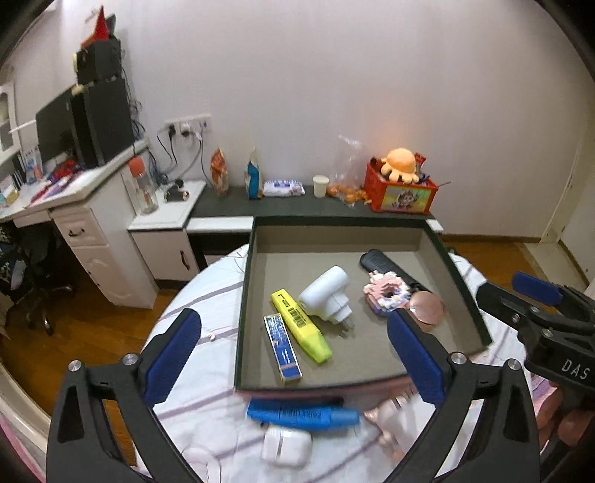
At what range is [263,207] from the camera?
1.01m

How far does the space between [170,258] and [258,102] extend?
0.83 m

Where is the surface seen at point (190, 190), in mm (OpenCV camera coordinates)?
(-510, -274, 1053)

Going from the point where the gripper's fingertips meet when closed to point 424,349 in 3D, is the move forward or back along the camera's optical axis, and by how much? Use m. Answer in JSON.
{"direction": "back", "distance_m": 0.059}

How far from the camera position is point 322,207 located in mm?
1020

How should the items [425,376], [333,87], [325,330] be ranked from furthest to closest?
[333,87] > [325,330] > [425,376]

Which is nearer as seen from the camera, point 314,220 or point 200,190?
point 314,220

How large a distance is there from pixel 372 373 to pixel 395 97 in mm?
1137

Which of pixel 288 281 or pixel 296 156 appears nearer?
pixel 288 281

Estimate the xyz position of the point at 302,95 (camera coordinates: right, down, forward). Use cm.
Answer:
(4.9, -66.6, 87.1)

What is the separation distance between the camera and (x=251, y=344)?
0.23 m

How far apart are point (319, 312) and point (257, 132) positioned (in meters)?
0.97

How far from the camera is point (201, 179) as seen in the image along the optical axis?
3.686ft

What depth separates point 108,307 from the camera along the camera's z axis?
0.99 metres

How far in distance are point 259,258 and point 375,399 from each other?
246mm

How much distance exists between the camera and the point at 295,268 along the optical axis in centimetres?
32.8

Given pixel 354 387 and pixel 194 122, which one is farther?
pixel 194 122

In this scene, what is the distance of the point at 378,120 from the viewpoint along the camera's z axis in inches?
36.94

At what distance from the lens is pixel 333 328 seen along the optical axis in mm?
257

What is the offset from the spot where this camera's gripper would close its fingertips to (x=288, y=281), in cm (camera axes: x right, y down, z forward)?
(-0.5, 1.5, 18.0)

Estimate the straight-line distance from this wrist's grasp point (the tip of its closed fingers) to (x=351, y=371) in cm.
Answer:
14.9

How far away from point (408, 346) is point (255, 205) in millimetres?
982

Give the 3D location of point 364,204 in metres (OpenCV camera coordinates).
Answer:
(0.350, -0.195, 1.058)

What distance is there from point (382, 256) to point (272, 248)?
170mm

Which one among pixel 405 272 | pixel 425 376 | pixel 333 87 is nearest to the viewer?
pixel 425 376

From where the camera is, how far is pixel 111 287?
88.1cm

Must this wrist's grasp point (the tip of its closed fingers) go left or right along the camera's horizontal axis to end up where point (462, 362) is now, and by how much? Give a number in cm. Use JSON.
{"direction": "right", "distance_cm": 6.3}
